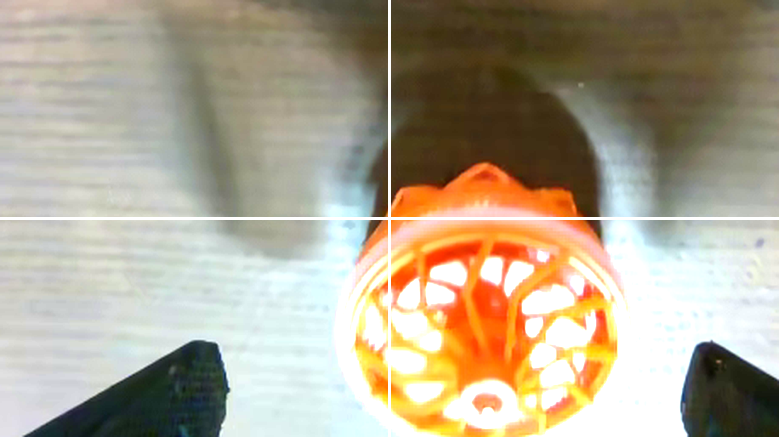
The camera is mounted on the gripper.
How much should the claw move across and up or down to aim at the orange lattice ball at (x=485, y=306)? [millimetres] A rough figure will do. right 7 / up 15
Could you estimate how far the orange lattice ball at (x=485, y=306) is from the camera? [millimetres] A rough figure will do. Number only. 88
